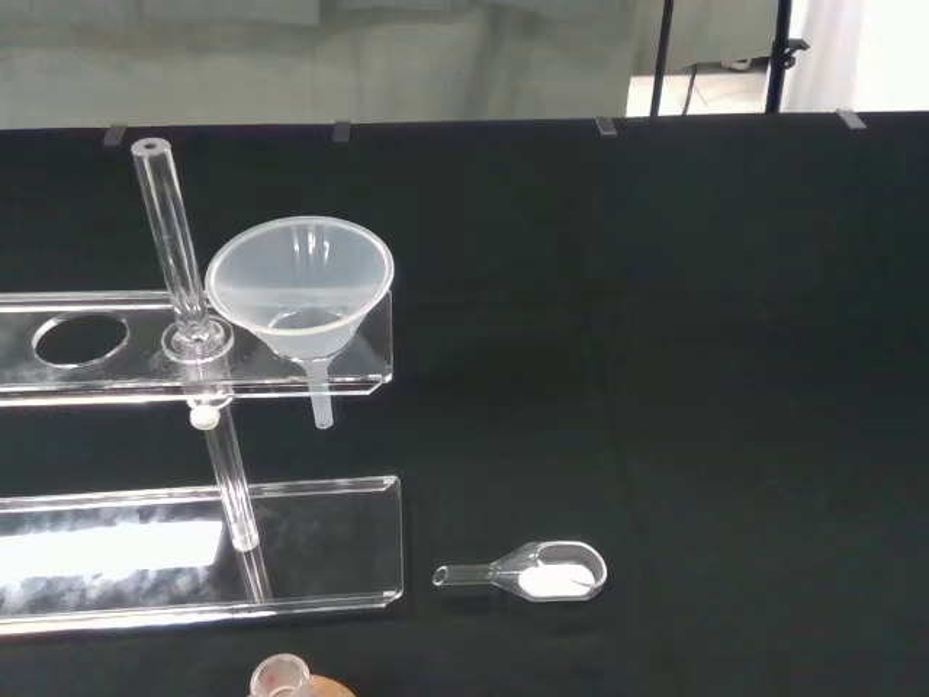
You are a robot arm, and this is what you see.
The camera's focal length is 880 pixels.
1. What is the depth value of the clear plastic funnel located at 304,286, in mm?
The depth is 461 mm.
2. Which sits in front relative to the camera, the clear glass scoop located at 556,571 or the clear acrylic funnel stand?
The closer one is the clear acrylic funnel stand.
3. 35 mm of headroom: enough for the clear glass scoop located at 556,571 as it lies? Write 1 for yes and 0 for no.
1
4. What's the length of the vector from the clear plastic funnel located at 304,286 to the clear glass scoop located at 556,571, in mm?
My estimate is 241 mm.
